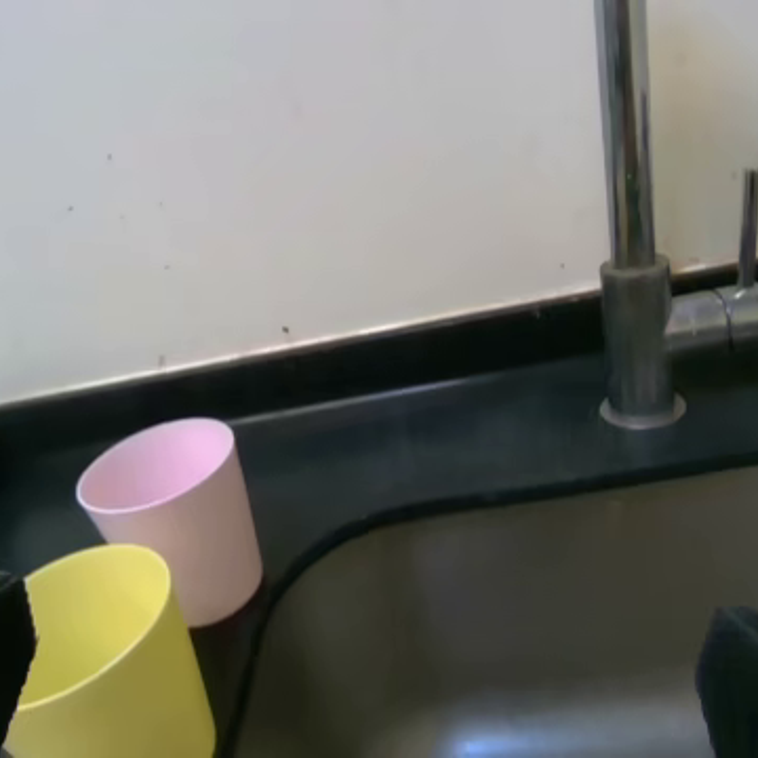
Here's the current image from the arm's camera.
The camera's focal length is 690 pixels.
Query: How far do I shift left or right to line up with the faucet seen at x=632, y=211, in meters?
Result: 0.132 right
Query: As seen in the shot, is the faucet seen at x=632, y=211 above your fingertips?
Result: yes
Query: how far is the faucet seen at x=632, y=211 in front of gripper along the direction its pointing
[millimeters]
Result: 288
